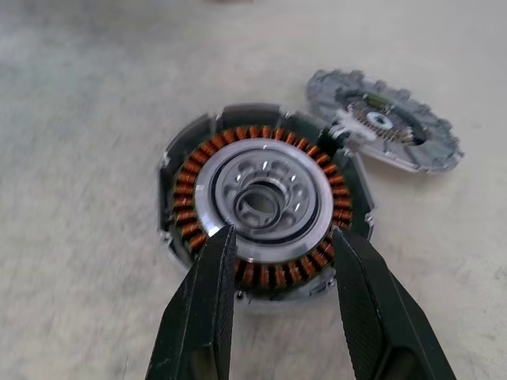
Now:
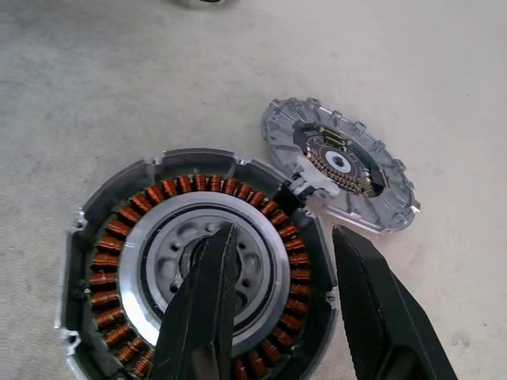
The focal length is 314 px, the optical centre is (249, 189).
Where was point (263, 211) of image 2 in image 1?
[308, 153]
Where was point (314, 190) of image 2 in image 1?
[351, 133]
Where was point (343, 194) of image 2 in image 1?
[381, 140]
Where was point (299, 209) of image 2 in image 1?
[338, 150]
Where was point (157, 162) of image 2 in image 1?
[218, 117]
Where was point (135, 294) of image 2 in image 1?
[208, 212]
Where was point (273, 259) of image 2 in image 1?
[318, 189]
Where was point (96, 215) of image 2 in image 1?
[172, 159]
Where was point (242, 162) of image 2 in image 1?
[286, 115]
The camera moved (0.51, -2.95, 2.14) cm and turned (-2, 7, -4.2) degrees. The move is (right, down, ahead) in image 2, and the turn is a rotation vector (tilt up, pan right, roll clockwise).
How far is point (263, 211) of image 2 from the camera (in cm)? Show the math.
Same point in image 1: (308, 153)
Lens distortion: small
With the camera's turn undone = (308, 153) rotated by (2, -7, 4.2) degrees = (272, 145)
Disparity in y = 145 - 211 = -66 px
Pixels from centre = 145 - 189 = -44 px
Depth = (focal length * move down - pixels from centre * move ahead) / disparity = (314 * (-2.95) - (-44) * 2.14) / (-66) = (-926.3 - (-94.16)) / (-66) = -832.14 / (-66) = 12.6 cm
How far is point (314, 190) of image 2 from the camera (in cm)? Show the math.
Same point in image 1: (351, 133)
Lens distortion: small
With the camera's turn undone = (351, 133) rotated by (2, -7, 4.2) degrees = (315, 130)
Disparity in y = 130 - 190 = -60 px
Pixels from centre = 130 - 189 = -59 px
Depth = (focal length * move down - pixels from centre * move ahead) / disparity = (314 * (-2.95) - (-59) * 2.14) / (-60) = (-926.3 - (-126.26)) / (-60) = -800.04 / (-60) = 13.3 cm
